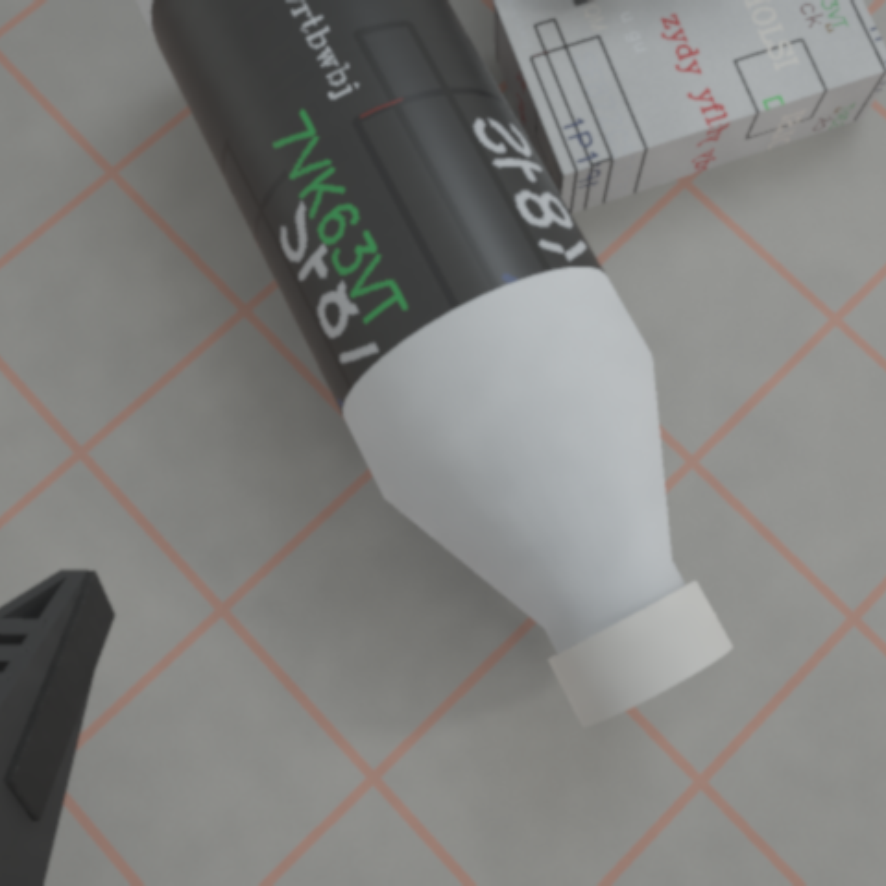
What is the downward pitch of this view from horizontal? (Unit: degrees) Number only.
77
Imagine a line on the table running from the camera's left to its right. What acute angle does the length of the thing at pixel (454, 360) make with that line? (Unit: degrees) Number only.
63
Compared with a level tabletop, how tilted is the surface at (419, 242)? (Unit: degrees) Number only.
6
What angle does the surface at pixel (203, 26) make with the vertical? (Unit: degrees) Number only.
48
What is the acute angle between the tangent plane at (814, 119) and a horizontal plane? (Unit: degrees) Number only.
90
